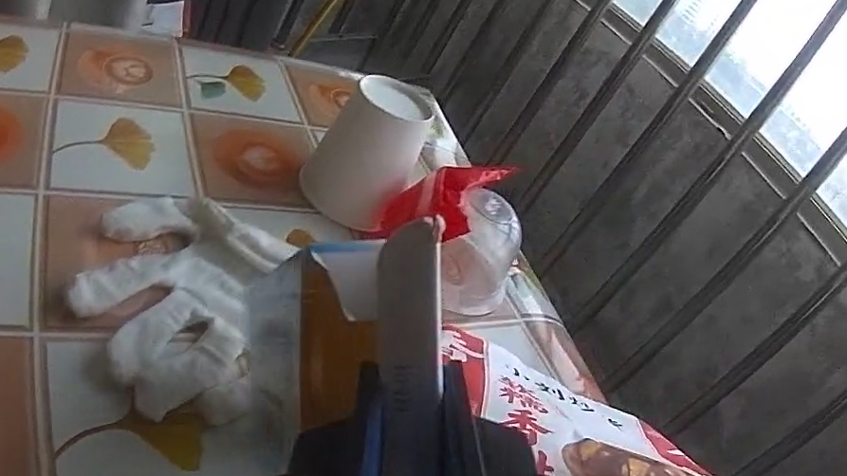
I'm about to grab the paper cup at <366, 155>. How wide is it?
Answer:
6.0 centimeters
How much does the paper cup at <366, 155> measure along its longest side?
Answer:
9.9 centimeters
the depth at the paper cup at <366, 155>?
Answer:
35.2 centimeters
